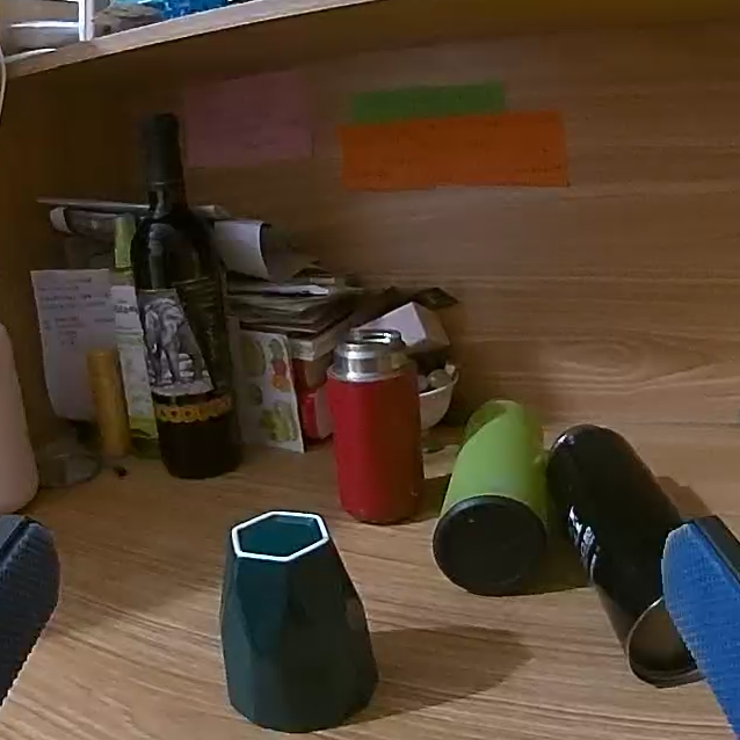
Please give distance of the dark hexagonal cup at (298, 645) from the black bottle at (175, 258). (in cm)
34.0
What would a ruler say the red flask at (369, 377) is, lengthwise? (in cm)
13.4
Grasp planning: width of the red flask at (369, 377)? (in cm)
5.9
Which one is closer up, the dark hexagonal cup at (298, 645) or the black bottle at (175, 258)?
dark hexagonal cup
